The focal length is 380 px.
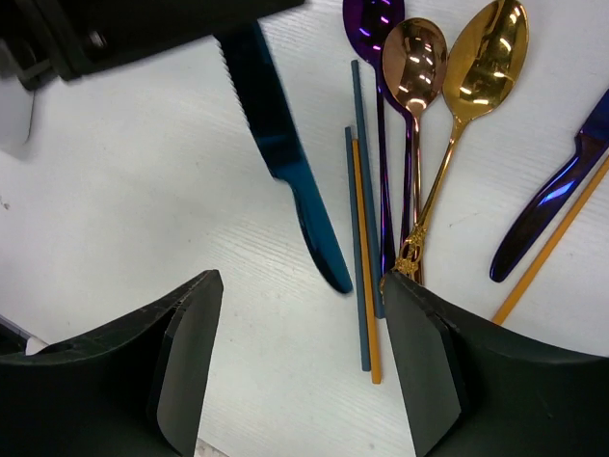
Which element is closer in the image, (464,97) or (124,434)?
(124,434)

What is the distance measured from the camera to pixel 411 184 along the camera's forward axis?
0.26m

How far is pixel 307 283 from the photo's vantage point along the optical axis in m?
0.30

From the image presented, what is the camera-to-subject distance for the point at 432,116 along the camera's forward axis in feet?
0.82

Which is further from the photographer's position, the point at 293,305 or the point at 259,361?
the point at 259,361

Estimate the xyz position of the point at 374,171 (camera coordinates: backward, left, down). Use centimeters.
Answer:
(-27.0, -4.9, -4.1)

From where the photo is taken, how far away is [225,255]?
32.2 centimetres

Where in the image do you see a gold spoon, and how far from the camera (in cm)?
(489, 44), 21.3 cm

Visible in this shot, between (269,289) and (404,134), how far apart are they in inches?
6.31

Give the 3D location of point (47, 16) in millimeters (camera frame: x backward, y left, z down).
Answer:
(-99, 69, -57)

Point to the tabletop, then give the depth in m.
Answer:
(120,188), 0.345 m

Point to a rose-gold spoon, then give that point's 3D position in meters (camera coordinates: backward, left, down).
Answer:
(414, 54), at (-0.224, -0.066, -0.103)

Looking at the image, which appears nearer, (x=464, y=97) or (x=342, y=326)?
(x=464, y=97)

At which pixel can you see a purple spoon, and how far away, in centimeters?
(373, 20), 23.4 centimeters

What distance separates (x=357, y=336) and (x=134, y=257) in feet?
0.71

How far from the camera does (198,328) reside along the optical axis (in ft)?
0.39

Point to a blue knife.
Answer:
(284, 160)

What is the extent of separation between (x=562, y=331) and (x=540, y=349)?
0.731 feet

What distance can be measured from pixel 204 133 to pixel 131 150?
0.08 m

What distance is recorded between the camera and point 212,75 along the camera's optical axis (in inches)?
11.63

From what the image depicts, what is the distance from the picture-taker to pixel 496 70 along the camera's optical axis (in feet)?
0.72

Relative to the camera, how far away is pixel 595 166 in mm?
228
